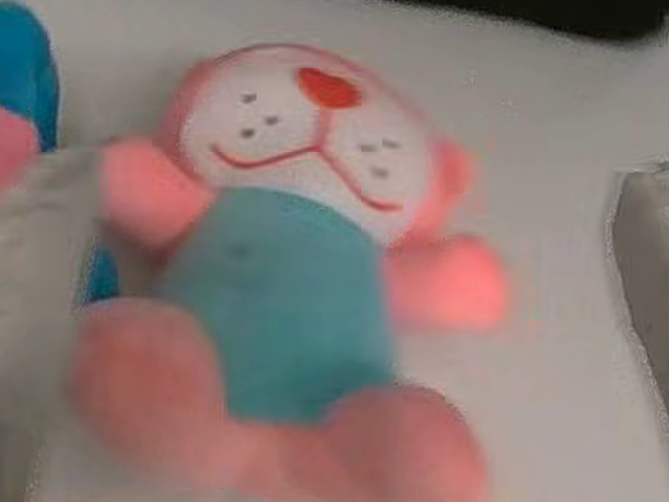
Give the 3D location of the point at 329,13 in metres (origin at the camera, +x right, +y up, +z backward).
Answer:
(-0.004, 0.131, -0.466)

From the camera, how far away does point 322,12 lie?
464 mm

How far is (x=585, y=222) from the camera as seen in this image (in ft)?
1.418

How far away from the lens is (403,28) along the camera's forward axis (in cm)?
49.0

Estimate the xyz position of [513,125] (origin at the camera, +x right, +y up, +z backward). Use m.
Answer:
(0.098, 0.070, -0.475)

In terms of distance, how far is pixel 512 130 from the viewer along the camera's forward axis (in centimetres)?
47.1

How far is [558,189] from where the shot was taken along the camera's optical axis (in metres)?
0.446

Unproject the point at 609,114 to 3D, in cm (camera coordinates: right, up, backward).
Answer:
(16.2, 8.1, -51.5)

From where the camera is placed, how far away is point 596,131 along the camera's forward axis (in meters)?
0.496

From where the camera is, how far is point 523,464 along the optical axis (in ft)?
1.053

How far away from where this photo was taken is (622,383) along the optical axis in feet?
1.195

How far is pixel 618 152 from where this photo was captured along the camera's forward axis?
19.04 inches
